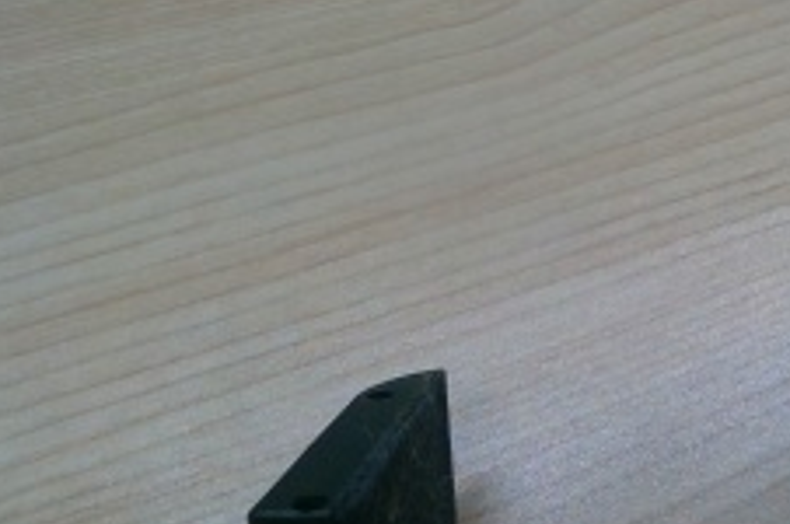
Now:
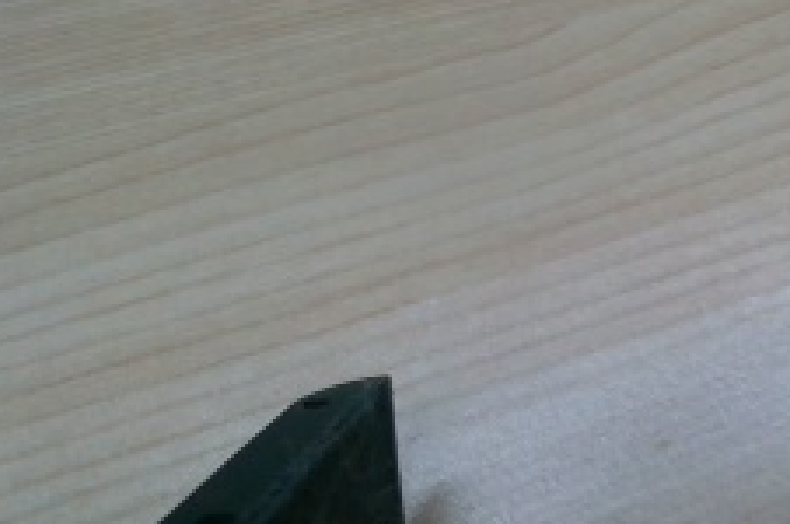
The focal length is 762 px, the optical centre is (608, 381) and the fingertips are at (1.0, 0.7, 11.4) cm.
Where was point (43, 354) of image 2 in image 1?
[23, 299]
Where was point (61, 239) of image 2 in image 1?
[39, 196]
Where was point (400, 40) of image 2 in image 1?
[362, 16]
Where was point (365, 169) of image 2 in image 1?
[328, 131]
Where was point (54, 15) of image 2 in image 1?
out of view
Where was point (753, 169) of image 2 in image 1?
[689, 127]
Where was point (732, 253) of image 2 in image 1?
[669, 201]
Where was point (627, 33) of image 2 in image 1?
[575, 8]
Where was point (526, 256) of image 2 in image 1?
[478, 206]
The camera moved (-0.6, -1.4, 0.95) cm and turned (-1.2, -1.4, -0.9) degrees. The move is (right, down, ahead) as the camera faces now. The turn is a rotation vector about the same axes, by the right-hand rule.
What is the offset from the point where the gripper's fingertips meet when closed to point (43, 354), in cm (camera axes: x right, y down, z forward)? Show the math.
Same point in image 1: (23, 299)
Lens distortion: small
With the camera's turn undone = (23, 299) rotated by (1.2, 1.4, 0.9) degrees = (52, 276)
Shift in y = 276 − 354 = -78 px
Pixels from centre = 276 − 381 = -105 px
Depth = (focal length × move down − pixels from centre × move ahead) / shift = (762 × (-1.4) − (-105) × 0.95) / (-78) = (-1066.8 − (-99.75)) / (-78) = -967.05 / (-78) = 12.4 cm
Right of the camera = (x − centre x) × depth / focal length = (43 − 608) × 12.4 / 762 = -9.2 cm
Down from the camera = (y − centre y) × depth / focal length = (354 − 381) × 12.4 / 762 = -0.4 cm
From the fingertips = (right, down, depth) − fingertips = (-9.2, -0.4, 12.4) − (1.0, 0.7, 11.4) = (-10.2, -1.1, 1.0) cm
If I closed now, would that point be between the fingertips? no
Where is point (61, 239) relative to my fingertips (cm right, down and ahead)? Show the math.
Same point in image 1: (39, 196)
Lens distortion: small
With the camera's turn undone = (39, 196) rotated by (1.2, 1.4, 0.9) degrees = (68, 174)
Shift in y = 174 − 239 = -65 px
Pixels from centre = 174 − 381 = -207 px
Depth = (focal length × move down − pixels from centre × move ahead) / shift = (762 × (-1.4) − (-207) × 0.95) / (-65) = (-1066.8 − (-196.65)) / (-65) = -870.15 / (-65) = 13.4 cm
Right of the camera ≈ -9.8 cm
Down from the camera ≈ -2.5 cm
From the fingertips = (right, down, depth) − fingertips = (-9.8, -2.5, 13.4) − (1.0, 0.7, 11.4) = (-10.8, -3.2, 2.0) cm
If I closed now, would that point be between the fingertips? no
